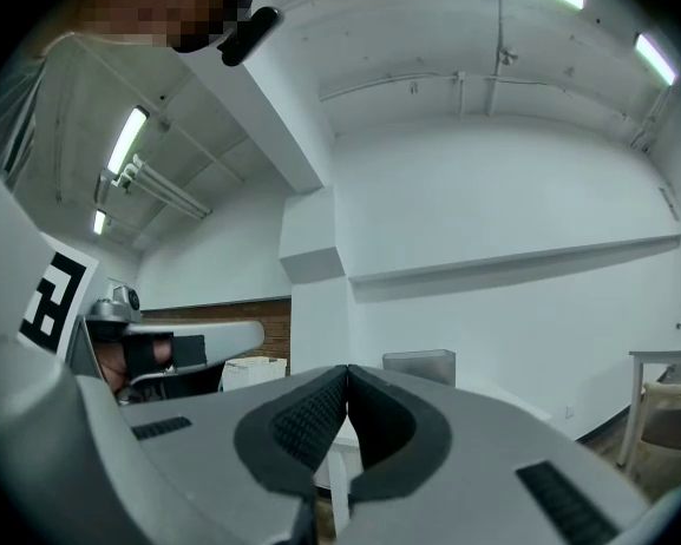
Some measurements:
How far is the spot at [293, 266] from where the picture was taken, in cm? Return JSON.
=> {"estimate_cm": 109.8}
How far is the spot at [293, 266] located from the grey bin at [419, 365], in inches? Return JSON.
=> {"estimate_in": 35.1}
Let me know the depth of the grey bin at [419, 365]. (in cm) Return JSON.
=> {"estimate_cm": 70.7}
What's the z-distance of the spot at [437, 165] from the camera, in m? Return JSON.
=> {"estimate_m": 1.129}
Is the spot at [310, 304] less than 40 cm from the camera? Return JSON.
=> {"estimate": false}
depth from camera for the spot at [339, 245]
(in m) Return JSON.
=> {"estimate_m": 1.021}
